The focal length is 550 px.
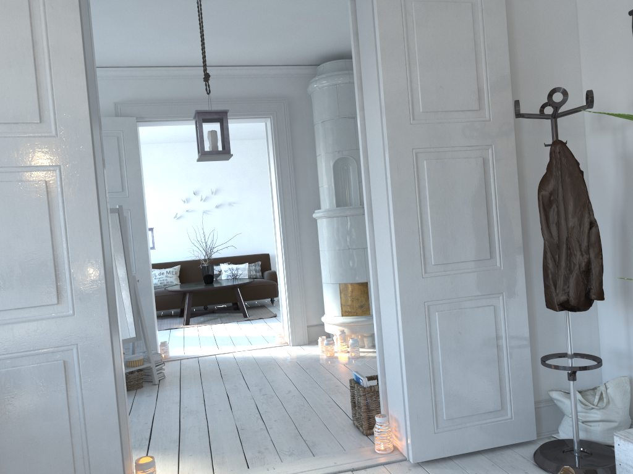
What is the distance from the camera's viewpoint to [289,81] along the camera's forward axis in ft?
18.3

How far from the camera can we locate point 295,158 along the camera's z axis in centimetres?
559

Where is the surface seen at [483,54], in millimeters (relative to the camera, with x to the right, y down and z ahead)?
(800, -928, 2631)

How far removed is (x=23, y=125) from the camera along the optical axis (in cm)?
214

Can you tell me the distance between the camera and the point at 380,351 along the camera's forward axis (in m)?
2.90

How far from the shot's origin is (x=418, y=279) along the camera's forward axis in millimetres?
2559

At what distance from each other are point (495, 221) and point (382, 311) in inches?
28.2

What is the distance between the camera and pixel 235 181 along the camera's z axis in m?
9.39

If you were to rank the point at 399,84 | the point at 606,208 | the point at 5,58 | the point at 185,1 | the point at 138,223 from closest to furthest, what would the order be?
1. the point at 5,58
2. the point at 399,84
3. the point at 606,208
4. the point at 185,1
5. the point at 138,223

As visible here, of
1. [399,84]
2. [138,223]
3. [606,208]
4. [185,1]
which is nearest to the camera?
[399,84]

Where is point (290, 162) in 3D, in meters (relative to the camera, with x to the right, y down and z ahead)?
(-0.26, -0.86, 5.52)

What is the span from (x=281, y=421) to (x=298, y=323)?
2244mm

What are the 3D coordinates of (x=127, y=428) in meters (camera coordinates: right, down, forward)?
(-0.89, 0.86, 2.59)

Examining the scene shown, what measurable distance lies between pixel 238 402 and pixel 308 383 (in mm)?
582

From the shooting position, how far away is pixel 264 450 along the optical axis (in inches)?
115

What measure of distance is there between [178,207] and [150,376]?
5.02 meters

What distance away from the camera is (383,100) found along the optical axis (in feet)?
8.24

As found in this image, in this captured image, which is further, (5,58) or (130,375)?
(130,375)

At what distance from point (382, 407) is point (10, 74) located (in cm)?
229

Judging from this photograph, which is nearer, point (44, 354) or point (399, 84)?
point (44, 354)

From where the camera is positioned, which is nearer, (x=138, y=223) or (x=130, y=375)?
(x=130, y=375)

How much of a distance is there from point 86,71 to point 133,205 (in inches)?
116

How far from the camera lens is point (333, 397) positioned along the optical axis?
3.73 metres
